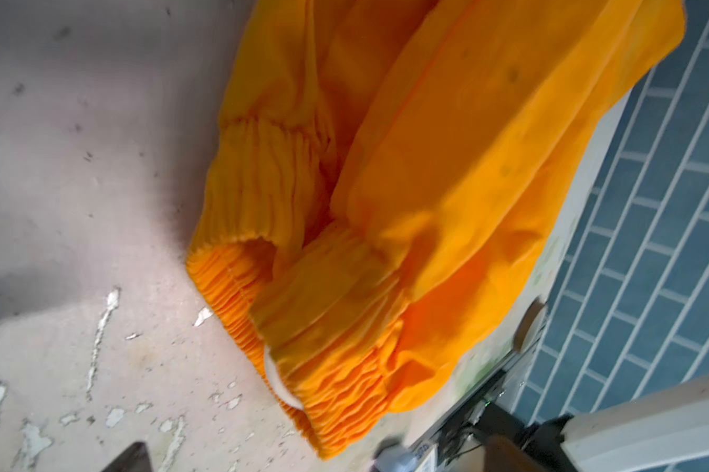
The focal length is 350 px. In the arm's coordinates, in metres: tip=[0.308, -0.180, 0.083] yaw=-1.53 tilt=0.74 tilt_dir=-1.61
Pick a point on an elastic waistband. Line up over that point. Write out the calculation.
Elastic waistband: pixel (316, 344)
Going straight down, the gripper lands at: (187, 314)
Offset right in the image ≈ 0.015 m
Offset up in the image ≈ 0.018 m, ignoring height (the point only appears below the landing spot because of the viewpoint)
Image right, in the arm's axes = (cos(yaw), sin(yaw)) = (cos(-1.53), sin(-1.53)) = (0.041, -0.999)
Image up, in the arm's axes = (-sin(yaw), cos(yaw)) = (0.999, 0.041)
Move = offset right × image right + offset up × image up = 0.015 × (0.041, -0.999) + 0.018 × (0.999, 0.041) = (0.019, -0.014) m
Goal = tip + move = (0.308, -0.180) + (0.019, -0.014) = (0.327, -0.194) m
Distance to move = √(0.019² + (-0.014)²) = 0.024 m
Lined up to begin with (within 0.02 m)? 0.024 ≥ 0.02, so no
